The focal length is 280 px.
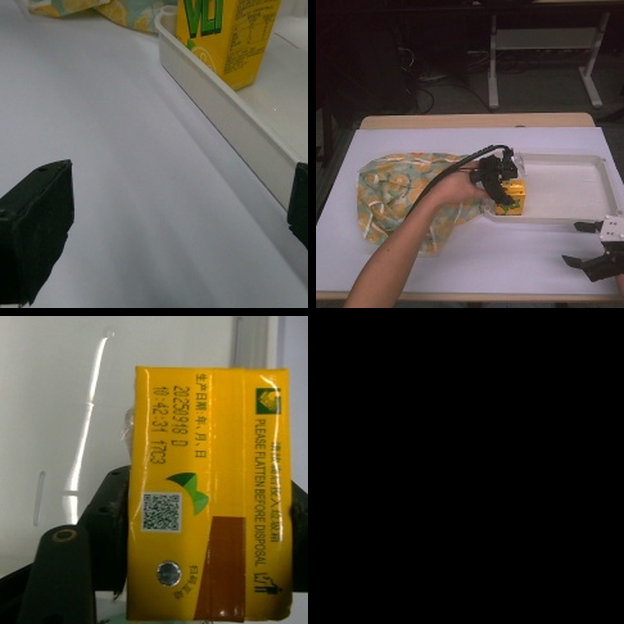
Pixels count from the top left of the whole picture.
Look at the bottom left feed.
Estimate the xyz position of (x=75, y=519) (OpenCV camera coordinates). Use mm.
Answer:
(-50, 31, 180)

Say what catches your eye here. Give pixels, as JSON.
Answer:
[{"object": "yellow carton", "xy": [209, 502]}]

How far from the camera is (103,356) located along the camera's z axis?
0.19m

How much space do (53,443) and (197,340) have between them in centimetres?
11.8

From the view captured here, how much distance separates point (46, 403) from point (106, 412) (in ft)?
0.14

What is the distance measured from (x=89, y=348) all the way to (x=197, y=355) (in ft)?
0.24

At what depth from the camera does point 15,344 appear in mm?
199

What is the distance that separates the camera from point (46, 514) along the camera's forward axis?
0.599 feet

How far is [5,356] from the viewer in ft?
0.65

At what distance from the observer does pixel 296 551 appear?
0.238 feet

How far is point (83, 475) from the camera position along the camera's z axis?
18.3 centimetres

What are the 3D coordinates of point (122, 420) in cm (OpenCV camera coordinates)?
(-2.0, -3.3, 18.5)

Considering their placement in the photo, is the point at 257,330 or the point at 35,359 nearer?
the point at 257,330

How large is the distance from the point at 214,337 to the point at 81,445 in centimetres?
11.5

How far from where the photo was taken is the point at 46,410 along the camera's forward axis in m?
0.19

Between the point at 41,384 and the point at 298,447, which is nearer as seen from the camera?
the point at 298,447

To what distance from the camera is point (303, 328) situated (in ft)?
0.59
